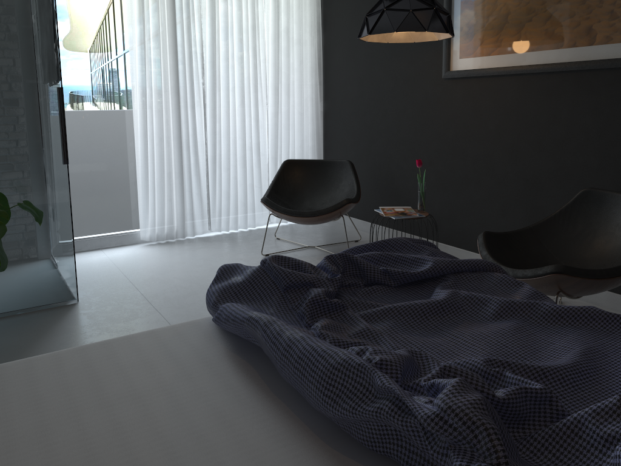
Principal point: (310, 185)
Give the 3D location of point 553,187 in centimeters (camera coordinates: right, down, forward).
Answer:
(148, 2, 325)

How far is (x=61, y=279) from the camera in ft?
10.3

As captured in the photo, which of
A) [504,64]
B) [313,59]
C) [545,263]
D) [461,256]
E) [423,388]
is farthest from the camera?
[313,59]

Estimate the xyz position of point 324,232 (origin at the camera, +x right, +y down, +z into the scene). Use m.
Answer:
(0.12, 0.43, 4.89)

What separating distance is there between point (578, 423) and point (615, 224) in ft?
6.77

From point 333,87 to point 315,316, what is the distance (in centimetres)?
380

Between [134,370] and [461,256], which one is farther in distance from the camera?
[461,256]

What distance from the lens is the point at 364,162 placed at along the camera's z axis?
4.82 metres

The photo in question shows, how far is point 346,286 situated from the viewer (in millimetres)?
1818

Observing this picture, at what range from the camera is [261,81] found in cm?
489

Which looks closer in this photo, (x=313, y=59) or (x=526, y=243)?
(x=526, y=243)

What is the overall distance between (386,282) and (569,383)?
26.5 inches

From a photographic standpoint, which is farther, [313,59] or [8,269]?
[313,59]

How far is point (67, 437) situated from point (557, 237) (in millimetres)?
2608

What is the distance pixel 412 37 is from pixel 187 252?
7.72 ft

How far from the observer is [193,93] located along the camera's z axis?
14.9 ft

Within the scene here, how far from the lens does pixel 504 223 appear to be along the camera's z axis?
3581 mm

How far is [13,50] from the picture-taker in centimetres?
287

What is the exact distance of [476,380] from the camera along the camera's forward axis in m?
1.10

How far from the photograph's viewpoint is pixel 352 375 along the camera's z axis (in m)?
1.07

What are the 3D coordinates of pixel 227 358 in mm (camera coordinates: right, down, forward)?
(-239, 499, 1546)

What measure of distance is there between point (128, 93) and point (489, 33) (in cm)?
283

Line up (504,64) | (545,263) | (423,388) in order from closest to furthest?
(423,388)
(545,263)
(504,64)
